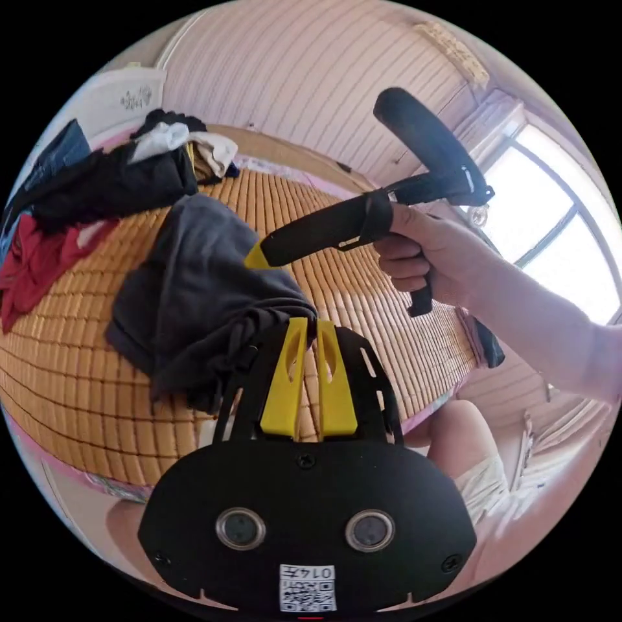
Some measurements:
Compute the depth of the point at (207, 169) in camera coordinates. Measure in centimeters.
30.3 cm

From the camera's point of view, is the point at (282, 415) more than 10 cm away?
nope

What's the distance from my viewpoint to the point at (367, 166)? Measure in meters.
1.313 m

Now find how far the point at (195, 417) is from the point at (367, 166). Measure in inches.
79.5 in

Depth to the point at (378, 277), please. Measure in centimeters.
45.0 cm

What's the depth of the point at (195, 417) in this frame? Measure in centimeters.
15.1 cm

